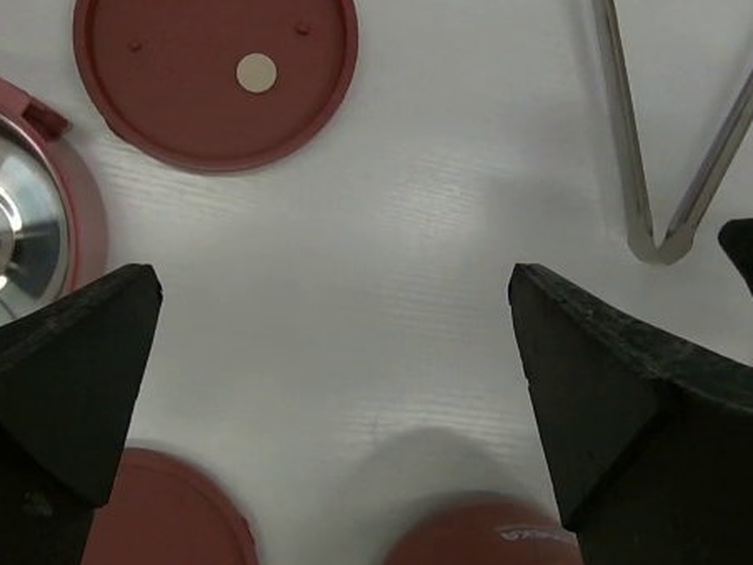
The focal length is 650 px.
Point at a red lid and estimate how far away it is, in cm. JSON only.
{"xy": [217, 17], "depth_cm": 34.5}
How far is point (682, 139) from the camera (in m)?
0.402
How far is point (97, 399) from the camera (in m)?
0.117
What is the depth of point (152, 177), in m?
0.343
